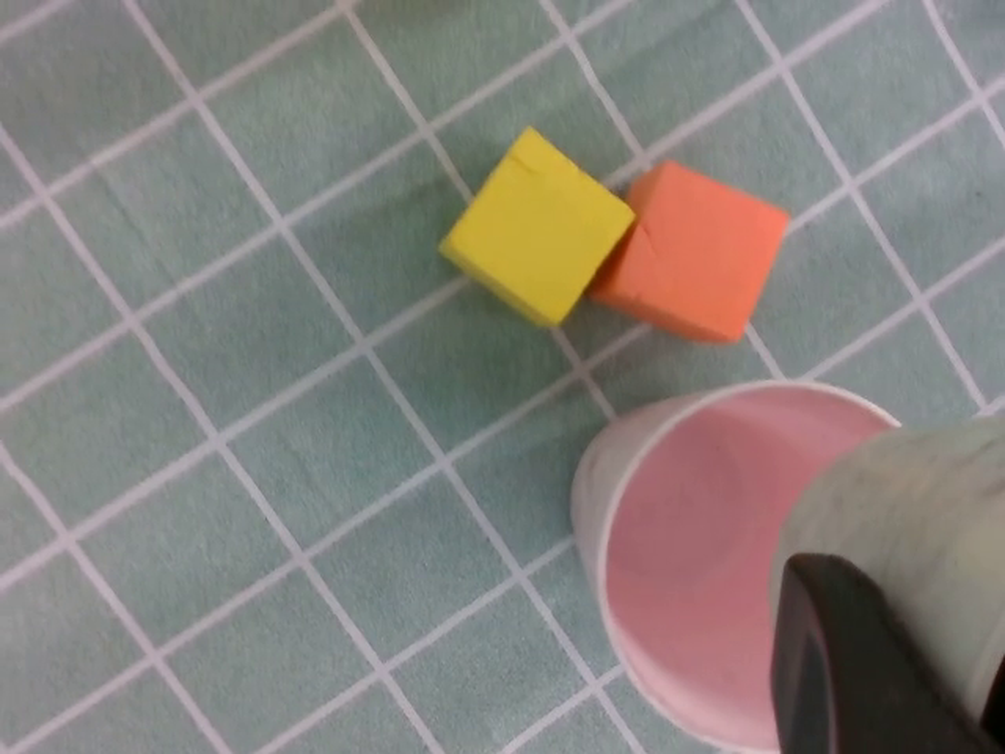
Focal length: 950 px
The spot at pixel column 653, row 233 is 3.9 centimetres above the tabletop.
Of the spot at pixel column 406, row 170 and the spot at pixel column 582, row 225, the spot at pixel column 406, row 170 is lower.
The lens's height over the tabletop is 28.3 centimetres.
